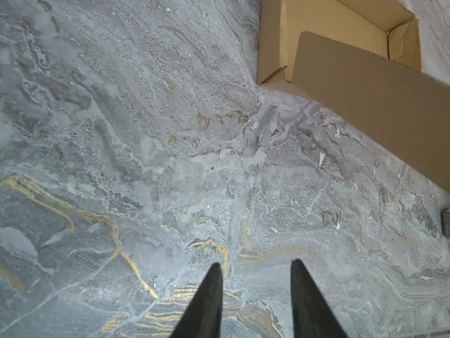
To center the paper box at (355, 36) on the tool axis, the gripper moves 16.6 cm right and 7.7 cm up.
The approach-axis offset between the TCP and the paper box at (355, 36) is 32.9 cm.
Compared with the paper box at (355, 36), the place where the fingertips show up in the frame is lower.
